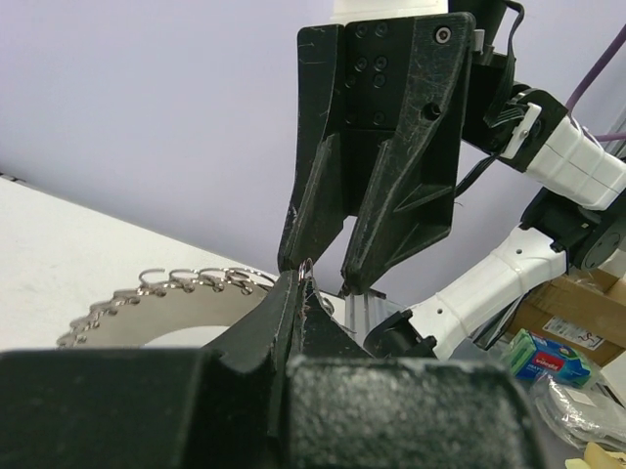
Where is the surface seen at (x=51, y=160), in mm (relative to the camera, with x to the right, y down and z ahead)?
(-508, -153, 744)

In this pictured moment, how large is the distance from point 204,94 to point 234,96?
0.170 feet

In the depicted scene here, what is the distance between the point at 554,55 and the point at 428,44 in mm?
598

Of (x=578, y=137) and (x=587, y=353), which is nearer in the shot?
(x=578, y=137)

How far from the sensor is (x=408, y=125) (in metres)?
0.154

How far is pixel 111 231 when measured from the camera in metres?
0.681

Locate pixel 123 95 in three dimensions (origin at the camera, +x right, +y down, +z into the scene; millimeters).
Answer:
(-332, -255, 676)

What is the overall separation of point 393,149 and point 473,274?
0.335 meters

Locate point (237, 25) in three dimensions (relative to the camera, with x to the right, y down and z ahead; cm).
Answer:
(-11.8, -34.2, 61.2)

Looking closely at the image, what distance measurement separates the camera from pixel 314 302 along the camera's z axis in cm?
11.2

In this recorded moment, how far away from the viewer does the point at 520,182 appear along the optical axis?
0.686 meters

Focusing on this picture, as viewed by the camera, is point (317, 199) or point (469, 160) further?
point (469, 160)

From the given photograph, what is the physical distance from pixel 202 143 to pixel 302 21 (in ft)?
0.882

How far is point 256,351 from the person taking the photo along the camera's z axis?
7.7 centimetres

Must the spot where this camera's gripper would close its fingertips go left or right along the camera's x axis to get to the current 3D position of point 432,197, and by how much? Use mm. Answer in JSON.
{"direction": "right", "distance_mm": 57}

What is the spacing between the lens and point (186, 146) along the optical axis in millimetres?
707

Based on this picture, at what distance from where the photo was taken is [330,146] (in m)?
0.173

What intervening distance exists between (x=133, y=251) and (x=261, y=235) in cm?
23.8

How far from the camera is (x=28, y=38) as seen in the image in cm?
64.7

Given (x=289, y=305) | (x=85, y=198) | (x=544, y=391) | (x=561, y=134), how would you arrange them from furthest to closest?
(x=85, y=198)
(x=544, y=391)
(x=561, y=134)
(x=289, y=305)

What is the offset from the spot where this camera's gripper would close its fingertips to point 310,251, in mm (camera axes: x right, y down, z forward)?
(5, -11, 21)

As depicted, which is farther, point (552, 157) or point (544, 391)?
point (544, 391)

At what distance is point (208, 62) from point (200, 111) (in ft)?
0.277

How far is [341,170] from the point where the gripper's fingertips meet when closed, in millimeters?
70

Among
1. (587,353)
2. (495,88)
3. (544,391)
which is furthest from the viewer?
(587,353)

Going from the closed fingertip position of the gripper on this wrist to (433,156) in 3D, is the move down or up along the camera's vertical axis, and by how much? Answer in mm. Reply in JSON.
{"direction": "up", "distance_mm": 52}

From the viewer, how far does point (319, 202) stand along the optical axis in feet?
0.557
